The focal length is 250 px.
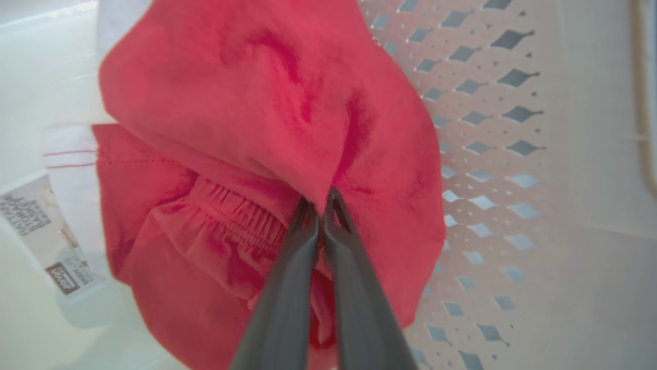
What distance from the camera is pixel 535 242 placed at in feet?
0.277

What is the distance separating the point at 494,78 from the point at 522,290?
0.073 metres

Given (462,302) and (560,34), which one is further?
(462,302)

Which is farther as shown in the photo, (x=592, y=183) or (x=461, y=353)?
(x=461, y=353)

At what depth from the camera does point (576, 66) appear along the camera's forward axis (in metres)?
0.063

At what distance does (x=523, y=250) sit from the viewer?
0.087 meters

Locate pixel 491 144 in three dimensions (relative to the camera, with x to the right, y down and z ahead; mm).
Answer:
(58, -12, 89)

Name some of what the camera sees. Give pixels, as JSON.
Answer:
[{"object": "clothing", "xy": [266, 103]}]

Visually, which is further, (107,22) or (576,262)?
(107,22)

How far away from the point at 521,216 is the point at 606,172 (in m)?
0.028

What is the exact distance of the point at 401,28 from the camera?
0.096 m

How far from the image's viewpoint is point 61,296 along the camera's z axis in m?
0.113

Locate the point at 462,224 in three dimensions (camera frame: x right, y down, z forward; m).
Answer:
(0.056, 0.020, 0.104)

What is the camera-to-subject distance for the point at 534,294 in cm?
8.2

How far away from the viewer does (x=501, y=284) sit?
90mm

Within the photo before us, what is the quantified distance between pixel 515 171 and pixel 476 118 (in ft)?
0.075

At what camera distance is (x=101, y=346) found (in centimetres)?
12.0

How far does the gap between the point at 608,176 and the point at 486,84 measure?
43 mm
